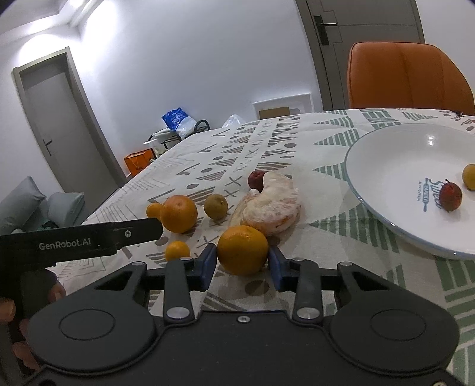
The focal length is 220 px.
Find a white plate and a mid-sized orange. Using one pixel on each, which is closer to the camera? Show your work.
White plate: pixel (394, 166), depth ≈ 20.3 cm
Mid-sized orange: pixel (242, 248), depth ≈ 13.2 cm
Comparison: 13.2 < 20.3
Closer to the camera: mid-sized orange
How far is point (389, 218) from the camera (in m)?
0.15
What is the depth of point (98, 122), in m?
2.20
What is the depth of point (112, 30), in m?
1.53
